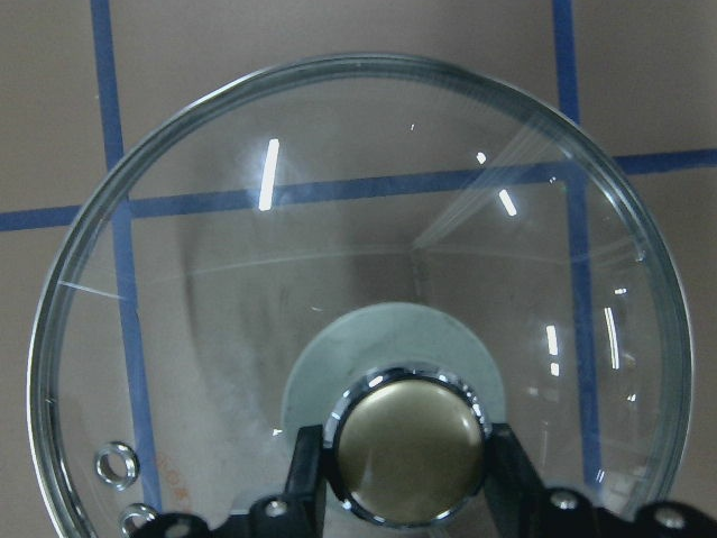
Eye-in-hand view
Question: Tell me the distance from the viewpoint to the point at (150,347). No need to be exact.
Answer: approximately 29 centimetres

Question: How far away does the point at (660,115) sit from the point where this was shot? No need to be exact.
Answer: approximately 27 centimetres

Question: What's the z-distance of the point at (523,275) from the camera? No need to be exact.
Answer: approximately 28 centimetres

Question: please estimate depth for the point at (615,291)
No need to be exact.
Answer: approximately 28 centimetres

